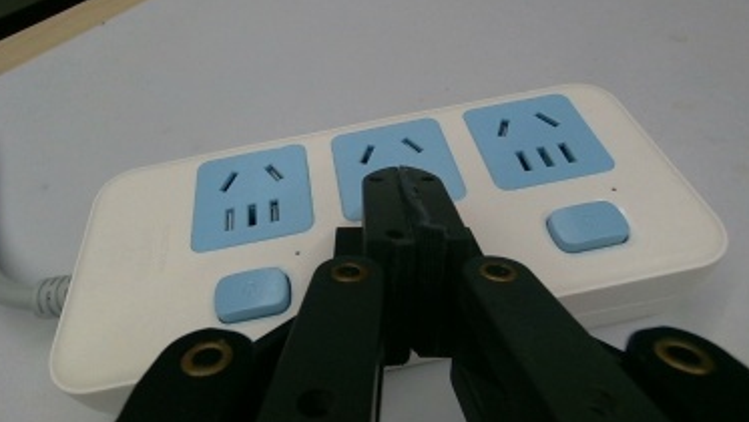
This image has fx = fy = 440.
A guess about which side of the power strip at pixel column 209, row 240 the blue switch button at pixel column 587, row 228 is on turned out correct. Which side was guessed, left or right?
Right.

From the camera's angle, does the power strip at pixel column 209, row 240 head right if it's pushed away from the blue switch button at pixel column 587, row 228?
No.

